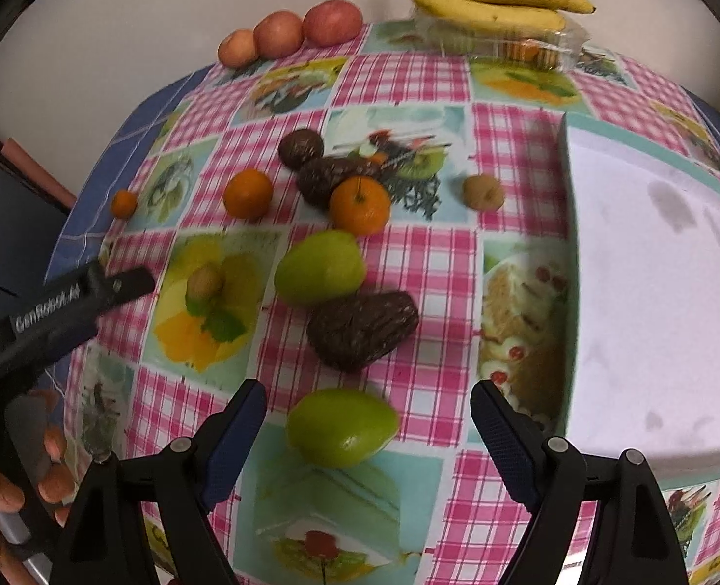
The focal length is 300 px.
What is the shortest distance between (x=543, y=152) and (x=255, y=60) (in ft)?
1.37

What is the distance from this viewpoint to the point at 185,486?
0.169 ft

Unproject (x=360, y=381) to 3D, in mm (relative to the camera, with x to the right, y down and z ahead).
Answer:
(0, 47, 156)

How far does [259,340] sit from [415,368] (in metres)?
0.10

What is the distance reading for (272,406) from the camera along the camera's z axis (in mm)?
162

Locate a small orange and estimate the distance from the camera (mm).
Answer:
(124, 204), 256 mm

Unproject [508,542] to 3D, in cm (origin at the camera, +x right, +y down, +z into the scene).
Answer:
(7.9, 13.3, 10.5)

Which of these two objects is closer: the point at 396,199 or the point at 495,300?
the point at 495,300

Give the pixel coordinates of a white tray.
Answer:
(662, 279)

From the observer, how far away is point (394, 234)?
7.10 inches

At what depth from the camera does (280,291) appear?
15.6 cm

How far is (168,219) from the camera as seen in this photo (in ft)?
0.81

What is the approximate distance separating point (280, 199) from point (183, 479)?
197mm

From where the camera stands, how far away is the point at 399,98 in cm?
21.8

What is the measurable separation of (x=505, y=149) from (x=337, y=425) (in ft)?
0.68

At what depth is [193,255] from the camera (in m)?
0.22

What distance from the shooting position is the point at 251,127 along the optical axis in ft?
0.85

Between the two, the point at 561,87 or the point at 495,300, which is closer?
the point at 495,300
